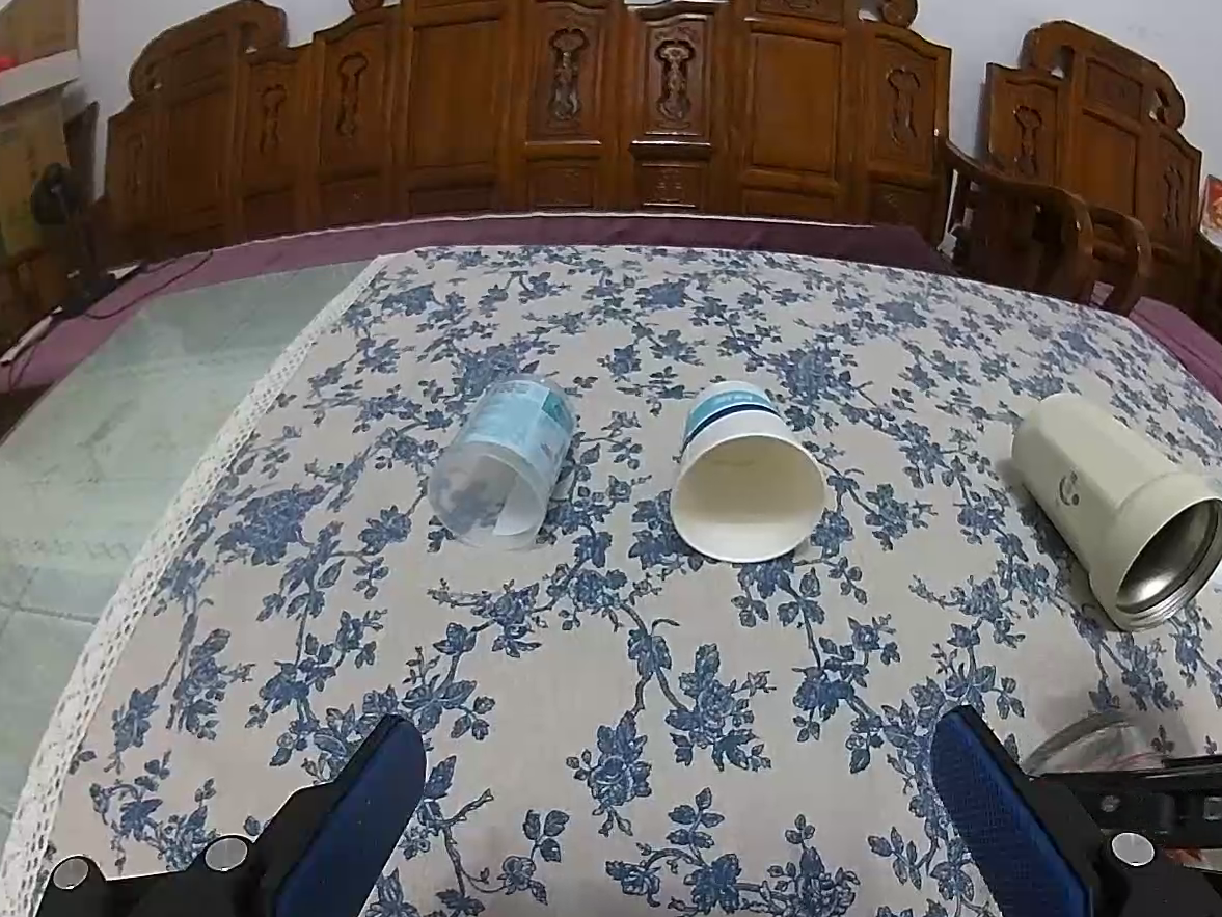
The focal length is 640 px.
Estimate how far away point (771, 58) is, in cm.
103.4
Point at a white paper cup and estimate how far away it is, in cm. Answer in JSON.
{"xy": [744, 487], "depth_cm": 29.3}
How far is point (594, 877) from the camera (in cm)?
19.5
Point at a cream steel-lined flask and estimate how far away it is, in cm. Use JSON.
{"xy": [1118, 508], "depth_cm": 26.4}
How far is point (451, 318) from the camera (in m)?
0.50
